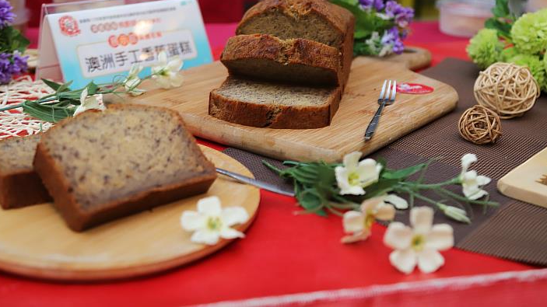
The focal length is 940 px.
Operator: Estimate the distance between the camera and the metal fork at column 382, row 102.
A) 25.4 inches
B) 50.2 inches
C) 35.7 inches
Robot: C
